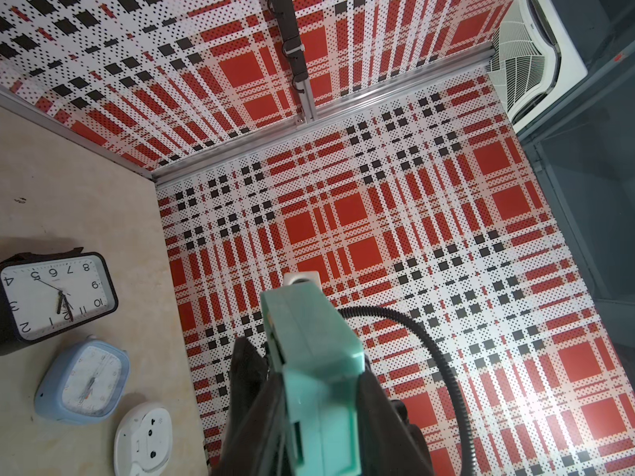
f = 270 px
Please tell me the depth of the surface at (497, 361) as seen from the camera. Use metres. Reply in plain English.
0.602 metres.
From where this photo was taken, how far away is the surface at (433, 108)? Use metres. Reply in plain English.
About 0.693 metres from the camera.
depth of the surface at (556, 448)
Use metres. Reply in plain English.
That's 0.570 metres.
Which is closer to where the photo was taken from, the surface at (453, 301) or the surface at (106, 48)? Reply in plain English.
It looks like the surface at (106, 48) is nearer.
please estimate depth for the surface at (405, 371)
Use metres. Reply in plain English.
That's 0.620 metres.
